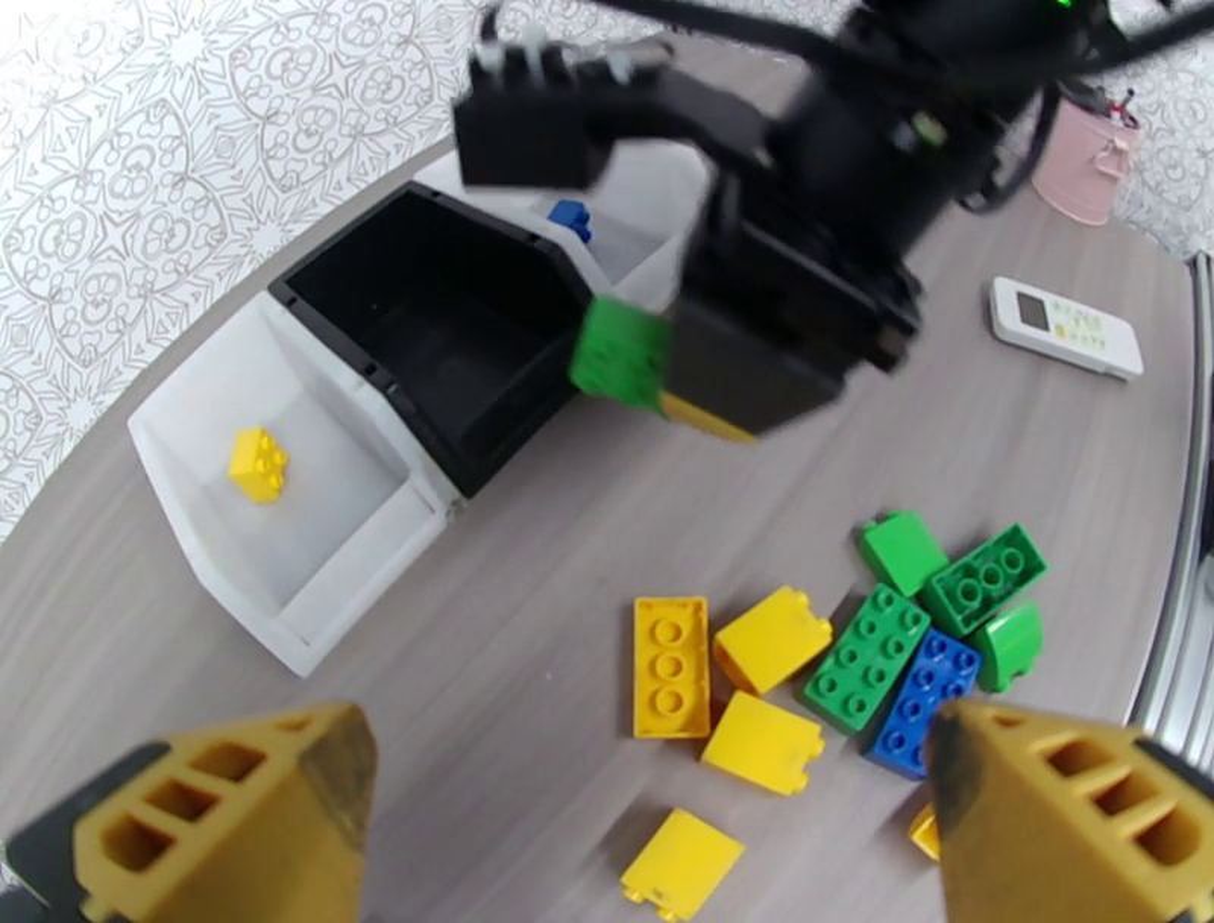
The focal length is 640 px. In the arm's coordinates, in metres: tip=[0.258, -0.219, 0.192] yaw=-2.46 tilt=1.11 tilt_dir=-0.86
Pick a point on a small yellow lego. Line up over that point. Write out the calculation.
Small yellow lego: at (680, 867)
Going straight down, the gripper lands at: (658, 810)
Error right in the picture ~ 0.008 m
Error up in the picture ~ -0.026 m
Picture right, in the arm's axes = (cos(yaw), sin(yaw)) = (cos(-2.46), sin(-2.46)) = (-0.777, -0.630)
Picture up, in the arm's axes = (-sin(yaw), cos(yaw)) = (0.630, -0.777)
Move = error right * picture right + error up * picture up = 0.008 * (-0.777, -0.630) + (-0.026) * (0.630, -0.777) = (-0.023, 0.015) m
New position = tip + move = (0.258, -0.219) + (-0.023, 0.015) = (0.235, -0.204) m
Length of the move = sqrt((-0.023)**2 + 0.015**2) = 0.027 m
Lined up before moving (within 0.02 m)? 0.027 >= 0.02, so no
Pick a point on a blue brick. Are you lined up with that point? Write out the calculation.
Blue brick: at (941, 674)
Going straight down, the gripper lands at: (658, 810)
Error right in the picture ~ 0.127 m
Error up in the picture ~ 0.047 m
Picture right, in the arm's axes = (cos(yaw), sin(yaw)) = (cos(-2.46), sin(-2.46)) = (-0.777, -0.630)
Picture up, in the arm's axes = (-sin(yaw), cos(yaw)) = (0.630, -0.777)
Move = error right * picture right + error up * picture up = 0.127 * (-0.777, -0.630) + 0.047 * (0.630, -0.777) = (-0.069, -0.117) m
New position = tip + move = (0.258, -0.219) + (-0.069, -0.117) = (0.189, -0.336) m
Length of the move = sqrt((-0.069)**2 + (-0.117)**2) = 0.136 m
Lined up (within 0.02 m)? 0.136 >= 0.02, so no
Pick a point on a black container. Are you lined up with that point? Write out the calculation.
Black container: at (448, 305)
Going straight down, the gripper lands at: (658, 810)
Error right in the picture ~ -0.134 m
Error up in the picture ~ 0.302 m
Picture right, in the arm's axes = (cos(yaw), sin(yaw)) = (cos(-2.46), sin(-2.46)) = (-0.777, -0.630)
Picture up, in the arm's axes = (-sin(yaw), cos(yaw)) = (0.630, -0.777)
Move = error right * picture right + error up * picture up = -0.134 * (-0.777, -0.630) + 0.302 * (0.630, -0.777) = (0.294, -0.150) m
New position = tip + move = (0.258, -0.219) + (0.294, -0.150) = (0.552, -0.369) m
Length of the move = sqrt(0.294**2 + (-0.150)**2) = 0.330 m
Lined up (within 0.02 m)? 0.330 >= 0.02, so no
